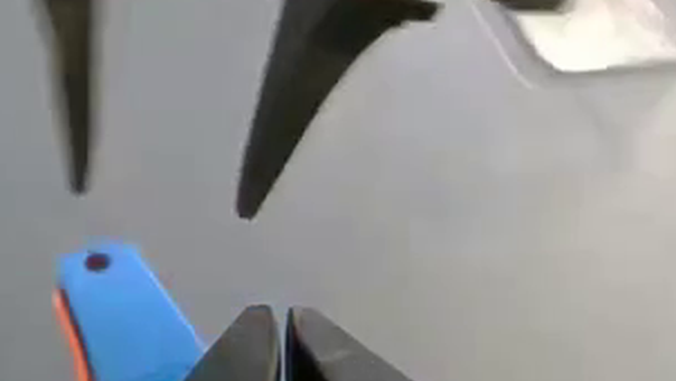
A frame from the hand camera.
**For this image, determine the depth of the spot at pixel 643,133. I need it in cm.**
49.5 centimeters.

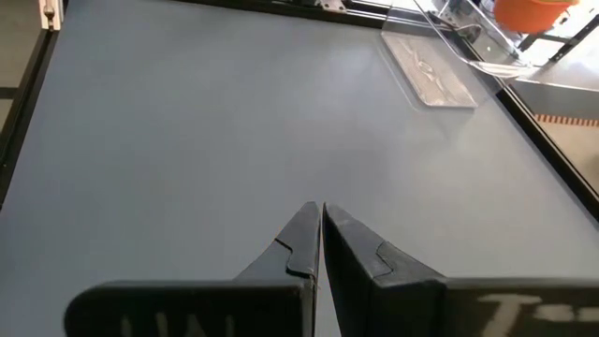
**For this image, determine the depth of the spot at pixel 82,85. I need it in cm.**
34.8 centimeters.

